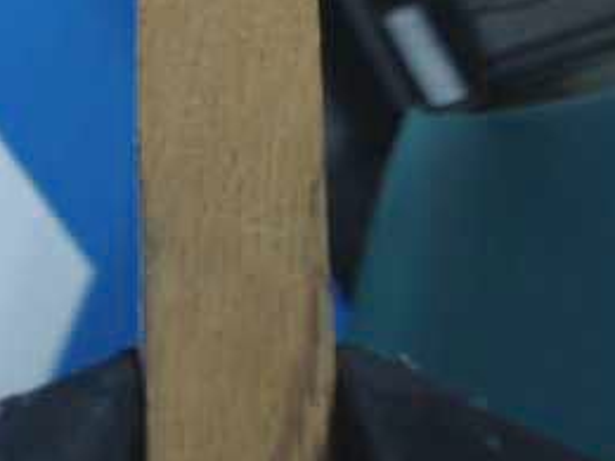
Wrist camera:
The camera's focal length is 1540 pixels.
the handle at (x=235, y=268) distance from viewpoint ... 5.4 inches
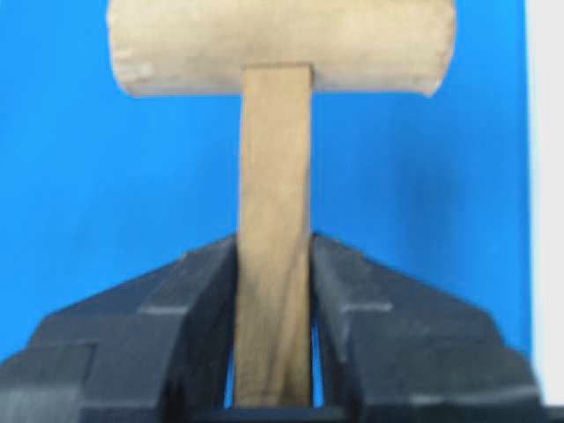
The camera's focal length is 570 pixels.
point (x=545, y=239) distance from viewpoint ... 9.0 inches
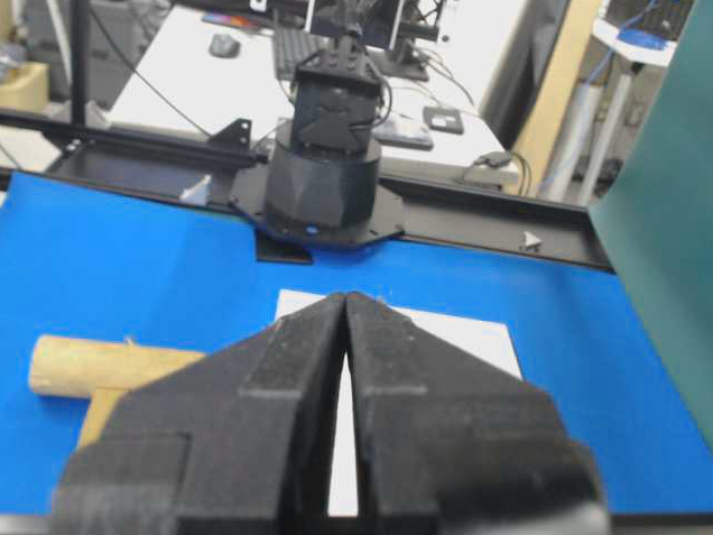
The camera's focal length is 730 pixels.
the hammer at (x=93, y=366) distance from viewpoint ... 19.4 inches
